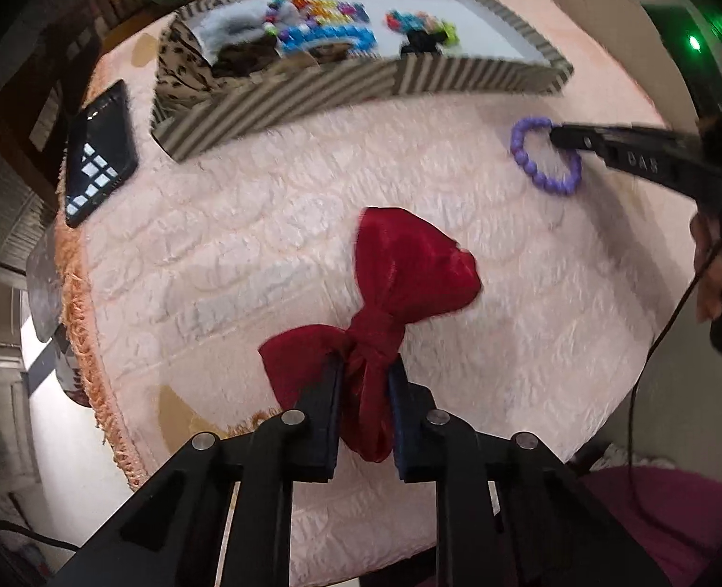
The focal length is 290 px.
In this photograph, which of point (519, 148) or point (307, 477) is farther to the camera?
point (519, 148)

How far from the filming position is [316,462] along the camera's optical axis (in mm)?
65

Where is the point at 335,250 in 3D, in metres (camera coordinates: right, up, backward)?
(-0.012, 0.021, -0.142)

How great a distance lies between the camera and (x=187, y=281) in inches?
5.29

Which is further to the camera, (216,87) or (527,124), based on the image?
(527,124)

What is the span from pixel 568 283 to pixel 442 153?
11.0 centimetres

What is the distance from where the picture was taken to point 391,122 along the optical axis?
0.519 ft

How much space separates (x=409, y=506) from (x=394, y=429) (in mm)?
81

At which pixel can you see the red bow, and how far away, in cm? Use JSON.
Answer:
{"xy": [390, 286], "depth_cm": 10.8}

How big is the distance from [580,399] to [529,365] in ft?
0.17

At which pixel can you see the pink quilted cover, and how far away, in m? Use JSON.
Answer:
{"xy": [270, 230], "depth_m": 0.142}

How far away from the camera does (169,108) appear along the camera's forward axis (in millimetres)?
123

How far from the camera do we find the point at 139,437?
114mm

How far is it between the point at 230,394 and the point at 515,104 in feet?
0.90

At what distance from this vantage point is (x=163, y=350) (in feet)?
0.41

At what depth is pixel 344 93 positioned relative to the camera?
146 millimetres

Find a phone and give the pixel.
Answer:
(97, 154)

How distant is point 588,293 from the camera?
0.15m

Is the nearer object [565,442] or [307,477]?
[307,477]

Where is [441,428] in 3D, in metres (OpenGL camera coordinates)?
(0.023, -0.038, -0.074)
